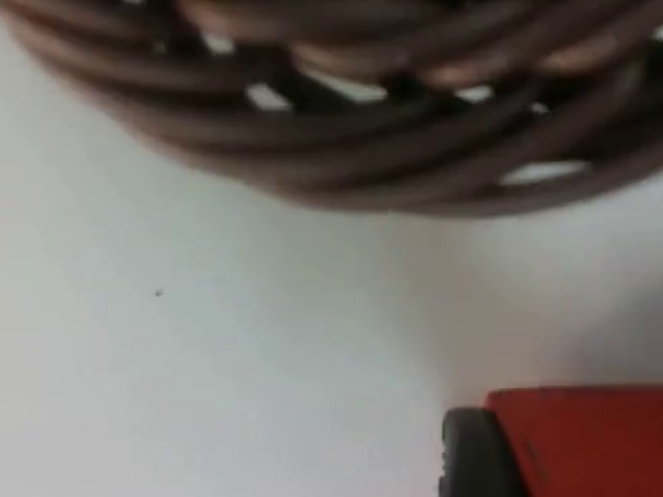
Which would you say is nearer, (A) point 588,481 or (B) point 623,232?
(A) point 588,481

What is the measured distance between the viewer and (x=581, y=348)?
126mm

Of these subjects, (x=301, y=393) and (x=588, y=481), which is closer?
(x=588, y=481)

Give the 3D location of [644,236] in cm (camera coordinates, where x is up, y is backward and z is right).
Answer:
(0.2, -12.1, 4.6)

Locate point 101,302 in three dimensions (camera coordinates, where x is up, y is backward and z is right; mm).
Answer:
(-8, -124, -34)

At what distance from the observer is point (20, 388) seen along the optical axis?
5.00 inches

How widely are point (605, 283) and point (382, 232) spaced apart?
3.4 centimetres

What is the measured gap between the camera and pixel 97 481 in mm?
131

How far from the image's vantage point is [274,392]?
12.7cm

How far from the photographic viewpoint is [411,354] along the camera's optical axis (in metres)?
0.126

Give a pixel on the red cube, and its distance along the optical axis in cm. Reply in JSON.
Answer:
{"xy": [650, 469], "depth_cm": 10.1}

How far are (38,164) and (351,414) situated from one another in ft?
0.194

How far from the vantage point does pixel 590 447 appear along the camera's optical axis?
0.353ft

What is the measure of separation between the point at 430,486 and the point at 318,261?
0.133ft

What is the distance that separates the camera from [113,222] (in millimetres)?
121

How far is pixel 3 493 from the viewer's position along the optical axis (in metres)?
0.131
